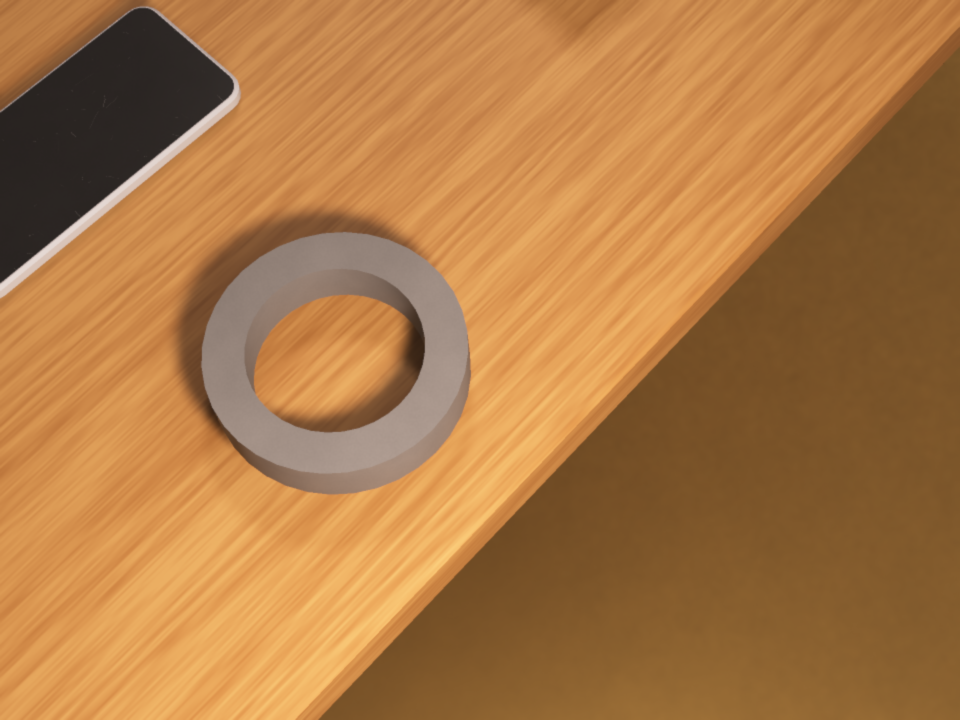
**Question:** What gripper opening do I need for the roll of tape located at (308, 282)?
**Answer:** Approx. 4.3 in

